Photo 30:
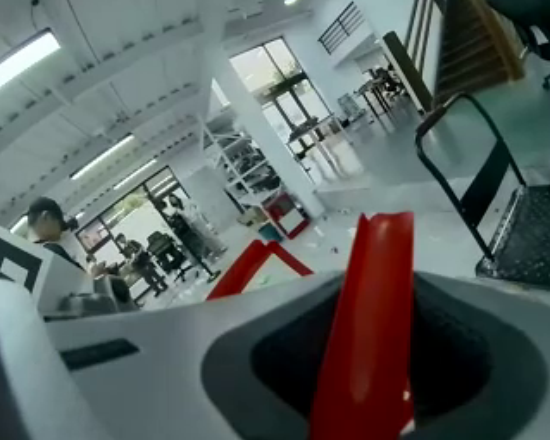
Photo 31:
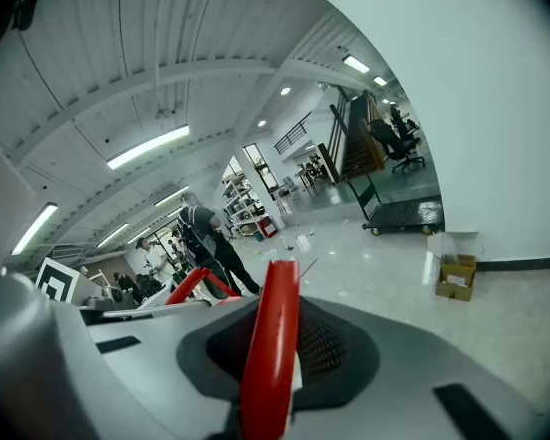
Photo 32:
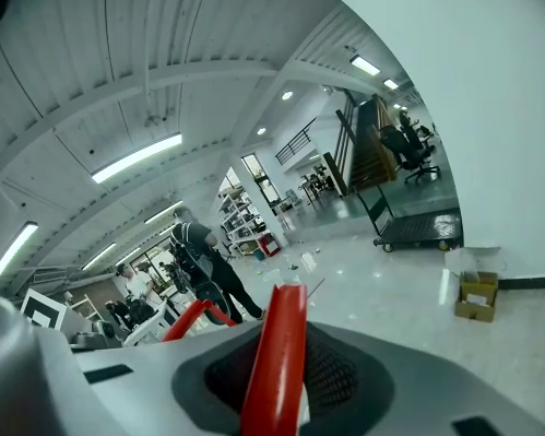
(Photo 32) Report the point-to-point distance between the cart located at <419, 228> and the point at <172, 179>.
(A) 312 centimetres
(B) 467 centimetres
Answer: B
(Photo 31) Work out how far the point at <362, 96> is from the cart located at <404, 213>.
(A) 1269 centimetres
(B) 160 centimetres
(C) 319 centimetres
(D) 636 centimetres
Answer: D
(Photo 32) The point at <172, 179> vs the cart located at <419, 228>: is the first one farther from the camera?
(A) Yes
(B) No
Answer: A
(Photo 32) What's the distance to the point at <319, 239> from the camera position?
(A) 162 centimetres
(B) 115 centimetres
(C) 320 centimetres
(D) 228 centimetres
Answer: C
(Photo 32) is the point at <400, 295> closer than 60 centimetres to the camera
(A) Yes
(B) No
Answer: B
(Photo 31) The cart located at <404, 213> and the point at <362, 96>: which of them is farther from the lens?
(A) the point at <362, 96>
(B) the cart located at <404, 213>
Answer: A
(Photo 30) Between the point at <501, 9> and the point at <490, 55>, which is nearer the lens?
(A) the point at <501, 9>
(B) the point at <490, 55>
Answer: A
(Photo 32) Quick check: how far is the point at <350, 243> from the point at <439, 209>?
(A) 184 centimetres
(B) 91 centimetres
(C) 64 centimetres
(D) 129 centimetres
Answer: D
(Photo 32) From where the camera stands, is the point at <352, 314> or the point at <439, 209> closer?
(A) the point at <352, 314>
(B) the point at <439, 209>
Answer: A
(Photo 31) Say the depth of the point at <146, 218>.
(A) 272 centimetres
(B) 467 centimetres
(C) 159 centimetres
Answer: B
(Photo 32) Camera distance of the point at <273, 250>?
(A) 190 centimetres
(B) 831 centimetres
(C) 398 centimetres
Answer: C
